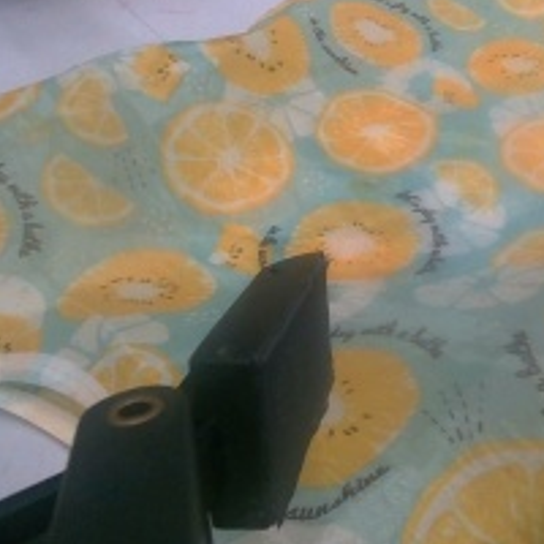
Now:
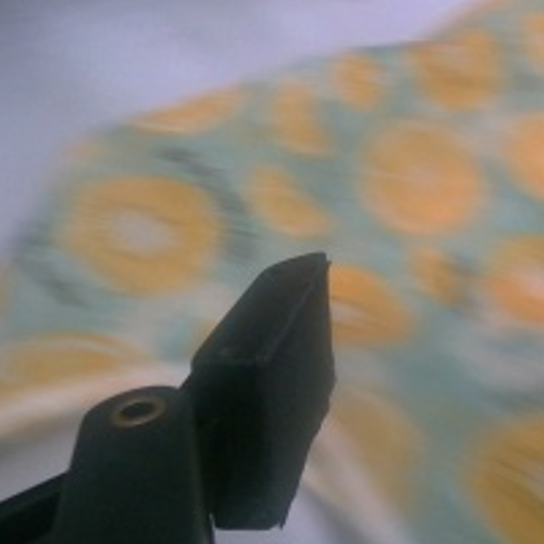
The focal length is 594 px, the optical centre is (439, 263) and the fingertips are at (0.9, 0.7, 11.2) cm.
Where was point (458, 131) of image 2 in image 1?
[267, 113]
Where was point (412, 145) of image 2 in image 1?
[217, 129]
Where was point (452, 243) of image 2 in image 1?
[263, 217]
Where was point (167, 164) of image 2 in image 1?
out of view
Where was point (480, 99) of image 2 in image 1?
[289, 82]
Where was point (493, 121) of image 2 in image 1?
[304, 101]
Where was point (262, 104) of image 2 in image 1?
[50, 99]
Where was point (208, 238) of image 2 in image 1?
out of view
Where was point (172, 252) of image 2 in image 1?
out of view
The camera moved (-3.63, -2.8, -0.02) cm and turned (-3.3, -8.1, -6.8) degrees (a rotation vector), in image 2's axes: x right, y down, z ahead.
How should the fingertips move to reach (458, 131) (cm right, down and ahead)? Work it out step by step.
In image 1: (267, 113)
Lens distortion: small
With the camera's turn undone = (267, 113) rotated by (3.3, 8.1, 6.8) degrees = (373, 67)
Disparity in x = 373 − 458 = -85 px
Pixels from centre = 373 − 439 = -66 px
Depth = (focal length × move right − pixels from centre × move ahead) / disparity = (594 × (-3.63) − (-66) × (-0.02)) / (-85) = (-2156.22 − 1.32) / (-85) = -2157.54 / (-85) = 25.4 cm
Right of the camera = (x − centre x) × depth / focal length = (458 − 439) × 25.4 / 594 = 0.8 cm
Down from the camera = (y − centre y) × depth / focal length = (131 − 263) × 25.4 / 594 = -5.6 cm
Offset = (right, down, depth) − fingertips = (0.8, -5.6, 25.4) − (0.9, 0.7, 11.2) = (-0.1, -6.3, 14.2) cm
Between the fingers? no
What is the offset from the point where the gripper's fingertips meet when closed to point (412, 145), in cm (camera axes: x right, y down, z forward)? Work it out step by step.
In image 1: (217, 129)
Lens distortion: small
With the camera's turn undone = (217, 129) rotated by (3.3, 8.1, 6.8) degrees = (324, 79)
Disparity in x = 324 − 412 = -88 px
Pixels from centre = 324 − 439 = -115 px
Depth = (focal length × move right − pixels from centre × move ahead) / disparity = (594 × (-3.63) − (-115) × (-0.02)) / (-88) = (-2156.22 − 2.3) / (-88) = -2158.52 / (-88) = 24.5 cm
Right of the camera = (x − centre x) × depth / focal length = (412 − 439) × 24.5 / 594 = -1.1 cm
Down from the camera = (y − centre y) × depth / focal length = (145 − 263) × 24.5 / 594 = -4.9 cm
Offset = (right, down, depth) − fingertips = (-1.1, -4.9, 24.5) − (0.9, 0.7, 11.2) = (-2.0, -5.6, 13.3) cm
Between the fingers? no
